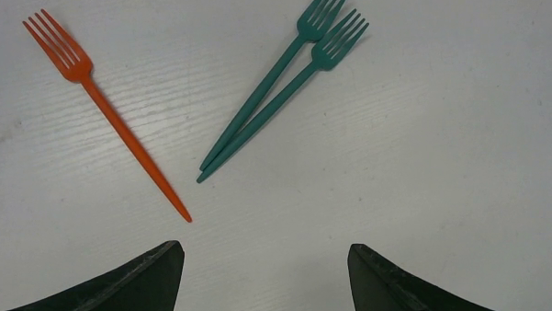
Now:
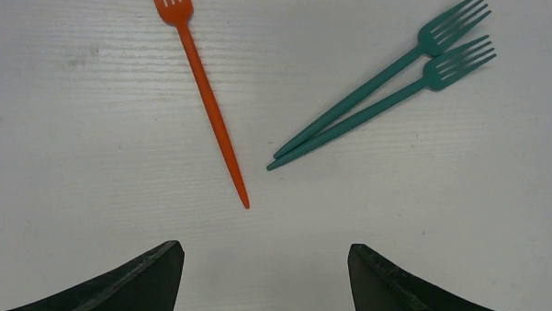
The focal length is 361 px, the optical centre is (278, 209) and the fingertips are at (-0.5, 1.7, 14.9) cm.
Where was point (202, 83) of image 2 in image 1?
[117, 124]
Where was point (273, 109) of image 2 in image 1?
[187, 128]
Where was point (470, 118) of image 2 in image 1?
[368, 84]
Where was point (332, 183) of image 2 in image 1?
[261, 178]
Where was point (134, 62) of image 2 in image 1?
[54, 123]
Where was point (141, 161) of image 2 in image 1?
[84, 207]
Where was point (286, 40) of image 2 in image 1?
[181, 66]
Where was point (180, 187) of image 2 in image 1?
[125, 220]
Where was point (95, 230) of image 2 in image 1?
[59, 279]
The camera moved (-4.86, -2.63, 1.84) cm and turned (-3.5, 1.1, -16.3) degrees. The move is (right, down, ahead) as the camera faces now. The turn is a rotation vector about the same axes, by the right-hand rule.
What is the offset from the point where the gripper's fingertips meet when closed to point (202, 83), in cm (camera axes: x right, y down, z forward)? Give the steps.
Same point in image 1: (117, 124)
Lens distortion: small
With the camera's turn undone = (117, 124) rotated by (3.5, -1.1, 16.3) degrees = (140, 56)
Disparity in x = 140 - 202 = -62 px
Pixels from centre = 140 - 278 = -138 px
Depth = (focal length * move right - pixels from centre * move ahead) / disparity = (361 * (-4.86) - (-138) * 1.84) / (-62) = (-1754.46 - (-253.92)) / (-62) = -1500.54 / (-62) = 24.2 cm
Right of the camera = (x - centre x) * depth / focal length = (202 - 278) * 24.2 / 361 = -5.1 cm
Down from the camera = (y - centre y) * depth / focal length = (83 - 209) * 24.2 / 361 = -8.4 cm
Offset = (right, down, depth) - fingertips = (-5.1, -8.4, 24.2) - (-0.5, 1.7, 14.9) = (-4.6, -10.1, 9.3) cm
Between the fingers? no
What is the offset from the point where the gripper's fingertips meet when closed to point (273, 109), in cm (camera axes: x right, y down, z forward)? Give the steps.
Same point in image 1: (187, 128)
Lens distortion: small
With the camera's turn undone = (187, 128) rotated by (3.5, -1.1, 16.3) degrees = (208, 80)
Disparity in x = 208 - 273 = -65 px
Pixels from centre = 208 - 278 = -70 px
Depth = (focal length * move right - pixels from centre * move ahead) / disparity = (361 * (-4.86) - (-70) * 1.84) / (-65) = (-1754.46 - (-128.8)) / (-65) = -1625.66 / (-65) = 25.0 cm
Right of the camera = (x - centre x) * depth / focal length = (273 - 278) * 25.0 / 361 = -0.3 cm
Down from the camera = (y - centre y) * depth / focal length = (109 - 209) * 25.0 / 361 = -6.9 cm
Offset = (right, down, depth) - fingertips = (-0.3, -6.9, 25.0) - (-0.5, 1.7, 14.9) = (0.2, -8.6, 10.1) cm
Between the fingers? no
